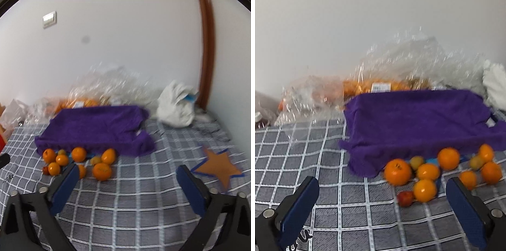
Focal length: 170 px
What is the distance between the camera and the purple towel at <421, 123>? Round it. Tell me briefly.
Depth: 0.37 m.
The white cloth at <503, 92> closer than 0.7 m to the lens?
Yep
Report the depth value at the spot at pixel <281, 116>. Round it. Tell me briefly.
Somewhere near 0.36 m.
How far back from the lens is the spot at pixel <496, 31>? Round it. Answer in a sentence.
That's 0.49 m.
